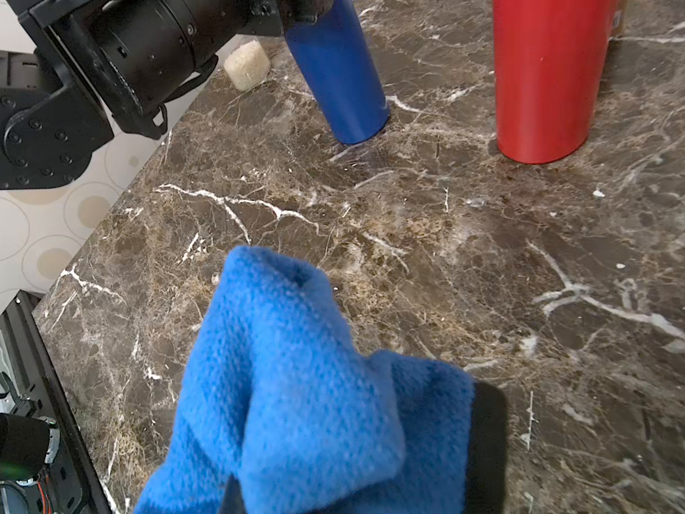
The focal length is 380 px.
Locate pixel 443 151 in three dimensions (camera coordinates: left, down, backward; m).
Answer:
(-0.092, -0.093, -0.393)

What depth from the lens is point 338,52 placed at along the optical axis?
35.0 centimetres

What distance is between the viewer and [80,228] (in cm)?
60.4

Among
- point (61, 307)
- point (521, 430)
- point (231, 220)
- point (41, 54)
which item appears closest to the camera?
point (41, 54)

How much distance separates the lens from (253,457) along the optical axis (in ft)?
0.231

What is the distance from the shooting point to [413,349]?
0.315 m

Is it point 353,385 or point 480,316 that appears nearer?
point 353,385

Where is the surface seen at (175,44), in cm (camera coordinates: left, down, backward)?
(10.2, -12.0, -21.8)

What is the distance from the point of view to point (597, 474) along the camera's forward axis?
0.251m

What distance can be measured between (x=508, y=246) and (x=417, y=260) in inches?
2.66

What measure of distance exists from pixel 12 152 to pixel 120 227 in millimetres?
382

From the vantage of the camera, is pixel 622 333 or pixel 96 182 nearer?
pixel 622 333

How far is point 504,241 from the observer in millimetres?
334

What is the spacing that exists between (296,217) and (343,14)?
18.0cm

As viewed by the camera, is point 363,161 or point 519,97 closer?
point 519,97

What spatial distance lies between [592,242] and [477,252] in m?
0.073

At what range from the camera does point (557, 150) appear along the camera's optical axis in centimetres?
34.0

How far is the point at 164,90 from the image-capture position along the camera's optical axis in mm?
225

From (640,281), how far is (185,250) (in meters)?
0.429

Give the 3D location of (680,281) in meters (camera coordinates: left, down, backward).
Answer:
(-0.209, 0.016, -0.286)

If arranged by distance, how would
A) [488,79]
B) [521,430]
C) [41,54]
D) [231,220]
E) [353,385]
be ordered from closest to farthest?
[353,385]
[41,54]
[521,430]
[488,79]
[231,220]

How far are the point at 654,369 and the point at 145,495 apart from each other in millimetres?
297

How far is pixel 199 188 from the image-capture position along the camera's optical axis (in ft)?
1.659
